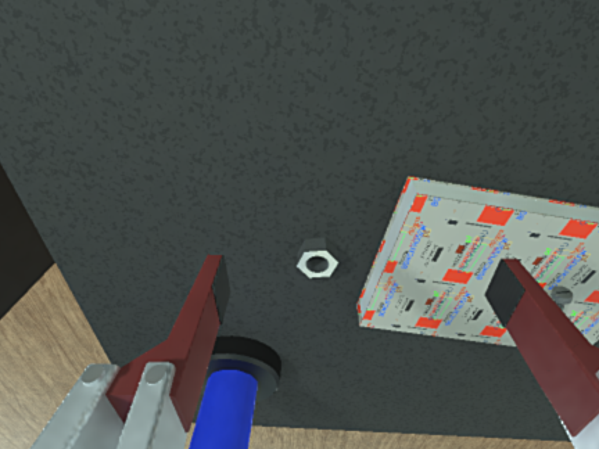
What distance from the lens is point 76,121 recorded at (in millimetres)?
179

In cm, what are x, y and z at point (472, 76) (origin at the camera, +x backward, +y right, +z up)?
(-15.1, 9.1, 7.8)

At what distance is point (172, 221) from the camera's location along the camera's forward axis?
22.5 cm

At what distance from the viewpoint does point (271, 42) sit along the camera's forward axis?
5.73 inches

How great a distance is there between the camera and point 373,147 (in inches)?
7.08

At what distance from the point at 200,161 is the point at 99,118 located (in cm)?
6.1

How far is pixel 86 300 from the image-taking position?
0.287 m

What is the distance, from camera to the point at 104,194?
21.3 centimetres

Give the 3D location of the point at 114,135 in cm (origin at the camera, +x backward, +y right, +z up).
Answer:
(-18.4, -11.1, 5.5)

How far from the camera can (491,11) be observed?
13.1cm

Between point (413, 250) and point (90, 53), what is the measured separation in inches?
8.54

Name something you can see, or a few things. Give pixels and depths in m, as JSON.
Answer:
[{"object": "bolt", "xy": [562, 295], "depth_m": 0.211}, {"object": "book", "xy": [491, 225], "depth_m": 0.187}, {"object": "nut", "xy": [316, 263], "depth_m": 0.238}]

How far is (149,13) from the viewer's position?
140 millimetres

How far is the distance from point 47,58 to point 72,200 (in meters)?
0.095

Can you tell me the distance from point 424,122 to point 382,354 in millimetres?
236
